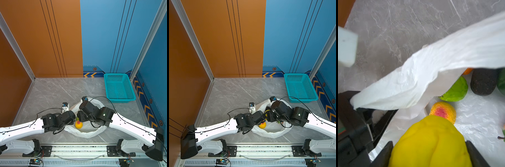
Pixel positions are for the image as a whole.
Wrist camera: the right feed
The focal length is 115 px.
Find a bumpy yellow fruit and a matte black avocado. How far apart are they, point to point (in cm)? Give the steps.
Bumpy yellow fruit: at (429, 163), depth: about 7.1 cm
Matte black avocado: at (482, 83), depth: about 23.9 cm
Gap in the image plane: about 11.9 cm
Depth gap = 23.9 - 7.1 = 16.8 cm
Straight-line distance = sqrt(gap in the image plane^2 + depth gap^2) = sqrt(11.9^2 + 16.8^2) = 20.6 cm
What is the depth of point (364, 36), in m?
0.459
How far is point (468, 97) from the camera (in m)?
0.292
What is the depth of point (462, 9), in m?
0.340
